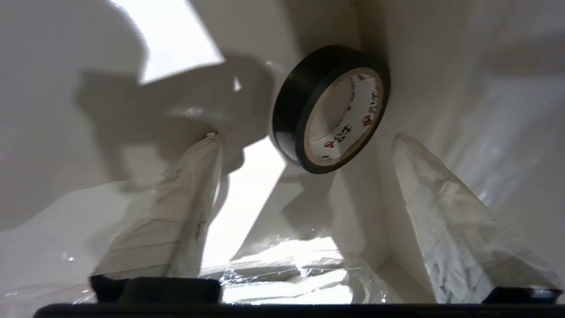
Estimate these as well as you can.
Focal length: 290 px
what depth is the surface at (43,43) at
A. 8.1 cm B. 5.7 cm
A
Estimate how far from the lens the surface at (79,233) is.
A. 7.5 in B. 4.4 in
B
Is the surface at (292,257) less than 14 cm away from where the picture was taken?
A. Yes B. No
B
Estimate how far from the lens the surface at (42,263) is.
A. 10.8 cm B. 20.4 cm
A
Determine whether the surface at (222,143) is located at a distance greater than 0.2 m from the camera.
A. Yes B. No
B
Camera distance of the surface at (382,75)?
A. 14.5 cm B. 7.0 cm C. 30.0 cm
A
